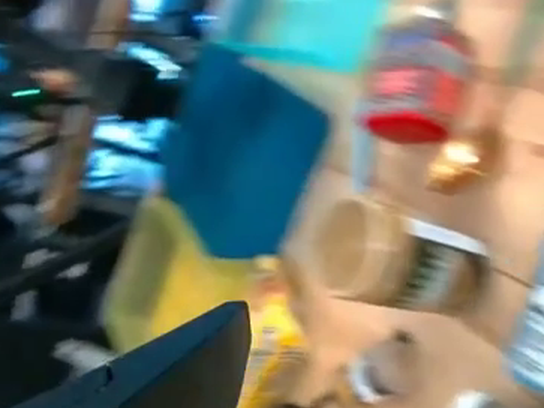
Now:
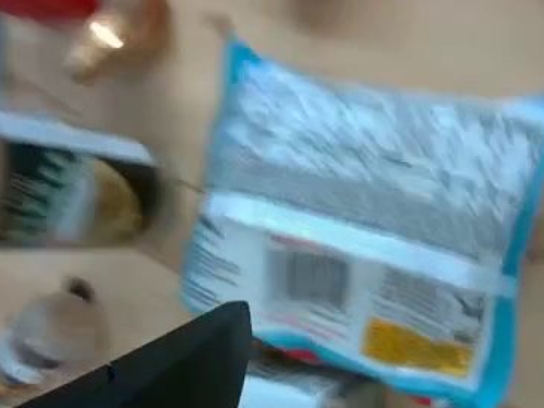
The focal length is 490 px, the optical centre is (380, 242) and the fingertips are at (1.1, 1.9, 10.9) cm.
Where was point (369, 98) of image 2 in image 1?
out of view
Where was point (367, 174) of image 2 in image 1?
out of view
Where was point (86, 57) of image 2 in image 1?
[439, 172]
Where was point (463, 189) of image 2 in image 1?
out of view
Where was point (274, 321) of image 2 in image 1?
out of view
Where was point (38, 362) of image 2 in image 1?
[375, 387]
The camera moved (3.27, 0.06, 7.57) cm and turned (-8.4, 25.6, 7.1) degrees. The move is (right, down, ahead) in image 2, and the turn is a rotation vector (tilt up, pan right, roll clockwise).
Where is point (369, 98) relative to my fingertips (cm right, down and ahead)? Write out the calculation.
Same point in image 1: out of view, so can't triangulate
Estimated depth: about 16.3 cm
Right of the camera = (x - centre x) * depth / focal length = (369 - 380) * 16.3 / 490 = -0.4 cm
Down from the camera = (y - centre y) * depth / focal length = (98 - 242) * 16.3 / 490 = -4.8 cm
From the fingertips = (right, down, depth) - fingertips = (-0.4, -4.8, 16.3) - (1.1, 1.9, 10.9) = (-1.5, -6.7, 5.4) cm
Is that point where the fingertips would close? no
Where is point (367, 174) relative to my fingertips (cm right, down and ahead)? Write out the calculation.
Same point in image 1: out of view, so can't triangulate
Estimated depth: about 15.9 cm
Right of the camera = (x - centre x) * depth / focal length = (367 - 380) * 15.9 / 490 = -0.4 cm
Down from the camera = (y - centre y) * depth / focal length = (174 - 242) * 15.9 / 490 = -2.2 cm
From the fingertips = (right, down, depth) - fingertips = (-0.4, -2.2, 15.9) - (1.1, 1.9, 10.9) = (-1.5, -4.1, 5.0) cm
Is that point where the fingertips would close? no
